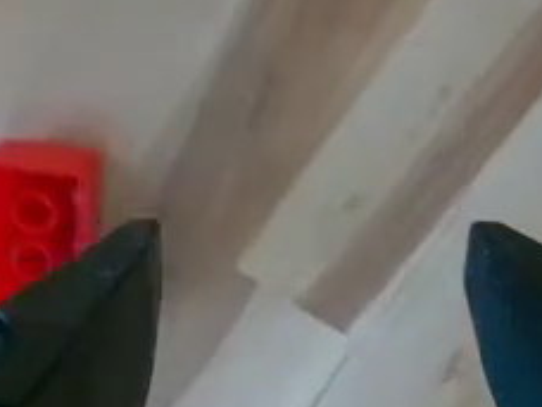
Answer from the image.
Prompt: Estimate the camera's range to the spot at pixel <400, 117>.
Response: Somewhere near 23.3 centimeters.

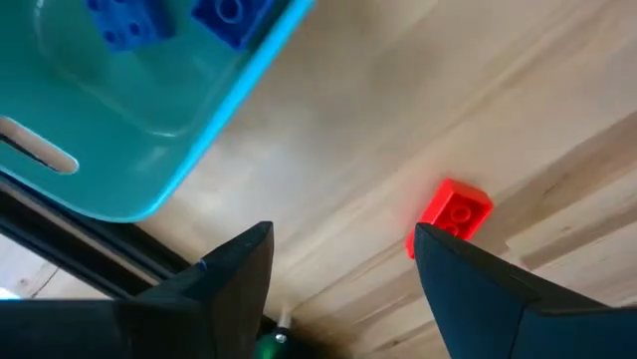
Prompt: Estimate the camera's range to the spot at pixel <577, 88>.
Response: Somewhere near 19.9 centimeters.

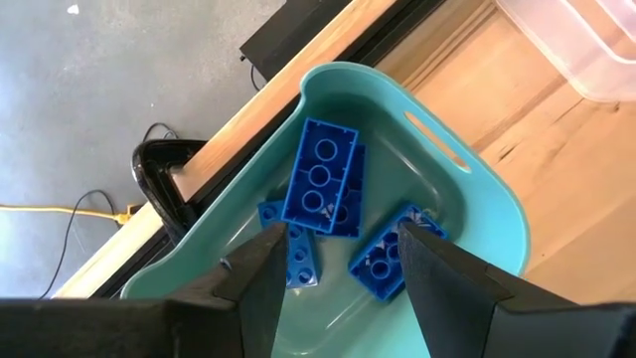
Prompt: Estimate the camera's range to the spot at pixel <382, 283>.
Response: Somewhere near 22.3 centimeters.

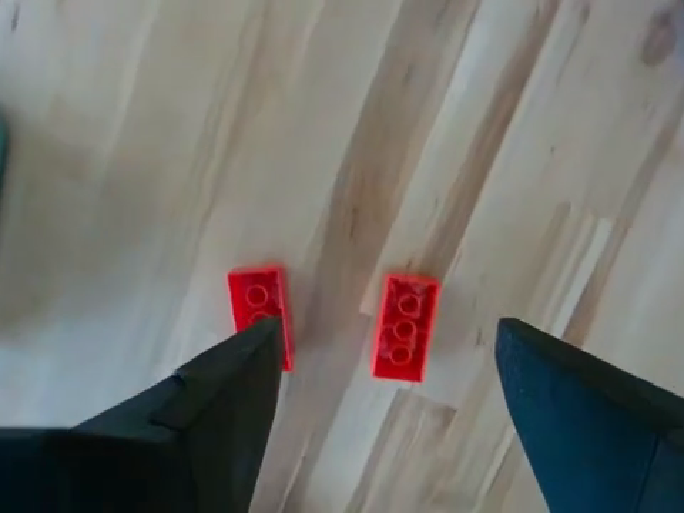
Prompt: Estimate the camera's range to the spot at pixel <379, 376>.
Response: Somewhere near 28.6 centimeters.

